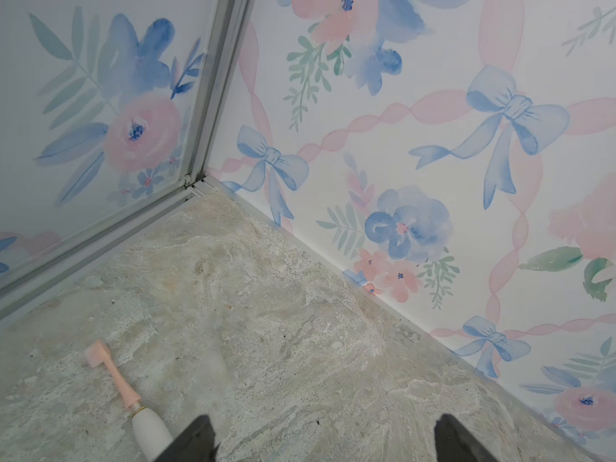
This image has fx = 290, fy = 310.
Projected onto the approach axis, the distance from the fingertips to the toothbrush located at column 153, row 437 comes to 11.6 cm.
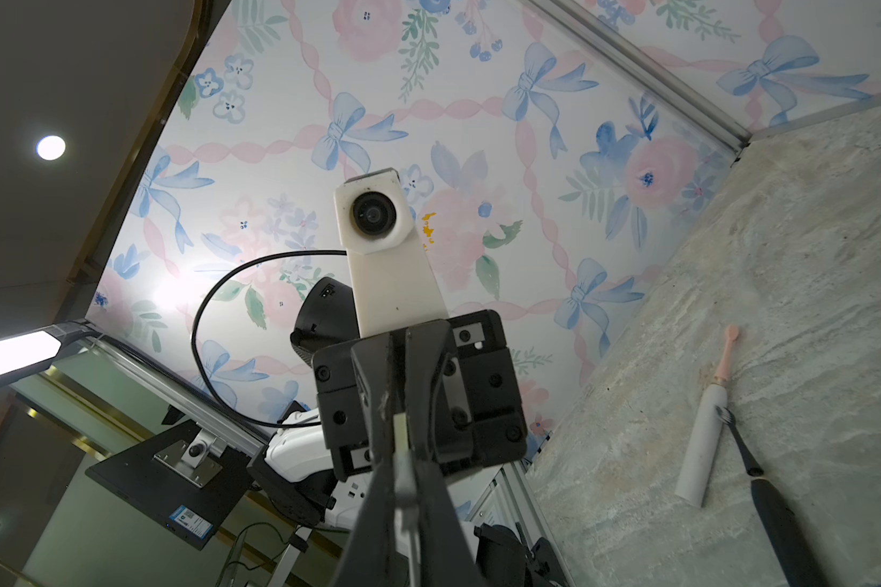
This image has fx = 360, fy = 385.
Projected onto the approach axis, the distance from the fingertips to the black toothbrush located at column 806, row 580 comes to 9.4 cm.
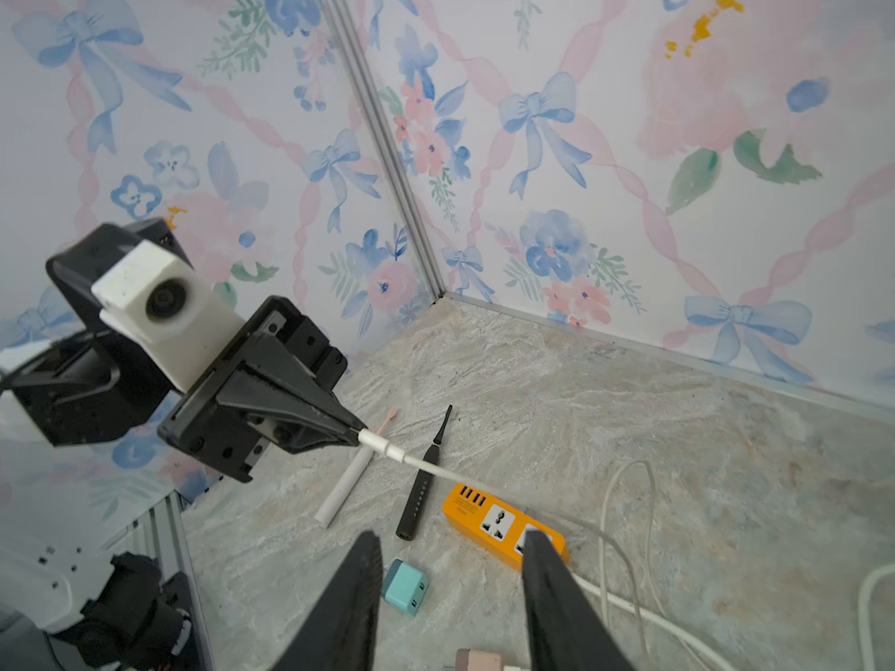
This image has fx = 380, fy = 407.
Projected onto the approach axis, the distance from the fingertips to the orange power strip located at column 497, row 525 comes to 25.2 cm.
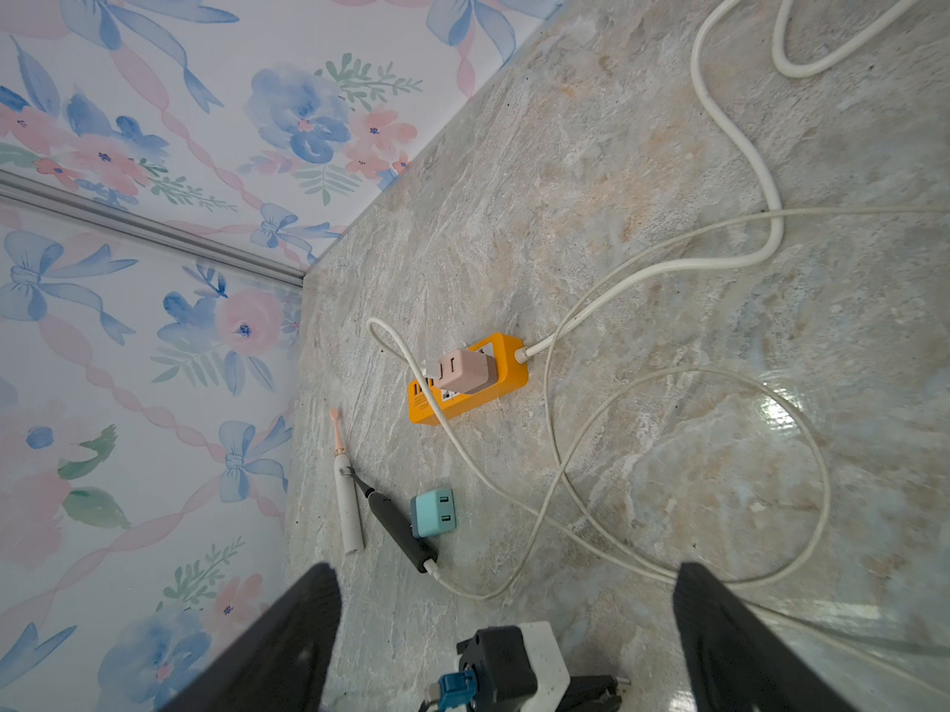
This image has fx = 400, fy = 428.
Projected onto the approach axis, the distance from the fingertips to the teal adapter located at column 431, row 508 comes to 24.7 cm.
